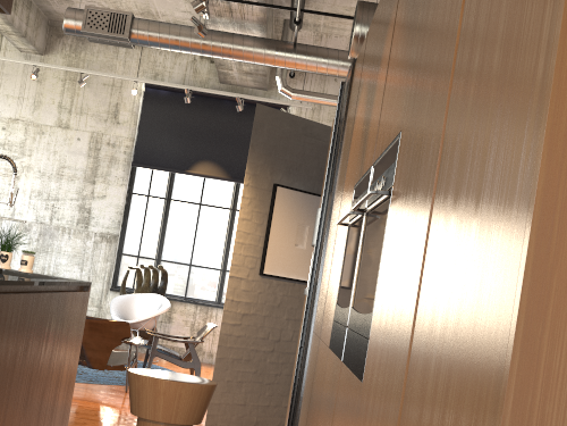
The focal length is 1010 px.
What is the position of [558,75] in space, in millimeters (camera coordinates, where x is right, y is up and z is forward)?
(368, 183, 1363)

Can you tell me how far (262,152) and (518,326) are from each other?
27.3ft

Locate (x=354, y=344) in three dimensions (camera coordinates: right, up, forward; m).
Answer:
(0.25, -0.47, 3.57)

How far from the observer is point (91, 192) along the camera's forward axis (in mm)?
16830

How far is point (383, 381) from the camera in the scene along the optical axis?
2599mm

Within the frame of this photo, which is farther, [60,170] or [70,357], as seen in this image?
[60,170]

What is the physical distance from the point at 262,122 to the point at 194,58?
7722mm

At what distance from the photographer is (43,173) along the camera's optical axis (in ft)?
55.2

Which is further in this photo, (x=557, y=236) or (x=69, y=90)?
(x=69, y=90)

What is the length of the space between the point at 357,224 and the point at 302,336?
3.19 metres

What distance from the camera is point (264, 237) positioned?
970 centimetres

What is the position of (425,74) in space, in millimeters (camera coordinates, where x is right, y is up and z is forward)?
(389, 378, 2778)

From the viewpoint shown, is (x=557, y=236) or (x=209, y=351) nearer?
(x=557, y=236)

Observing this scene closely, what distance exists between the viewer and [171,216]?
16926mm

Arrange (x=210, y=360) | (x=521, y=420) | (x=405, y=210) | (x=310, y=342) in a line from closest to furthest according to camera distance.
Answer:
(x=521, y=420) → (x=405, y=210) → (x=310, y=342) → (x=210, y=360)

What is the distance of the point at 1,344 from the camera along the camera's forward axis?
5033 mm

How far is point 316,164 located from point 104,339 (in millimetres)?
3229

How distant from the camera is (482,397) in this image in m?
1.46

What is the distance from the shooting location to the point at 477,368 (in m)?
1.52

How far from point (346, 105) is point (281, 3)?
7430 mm

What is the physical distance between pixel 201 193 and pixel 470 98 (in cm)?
1506

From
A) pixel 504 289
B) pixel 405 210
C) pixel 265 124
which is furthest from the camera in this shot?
pixel 265 124

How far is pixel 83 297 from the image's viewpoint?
23.2ft
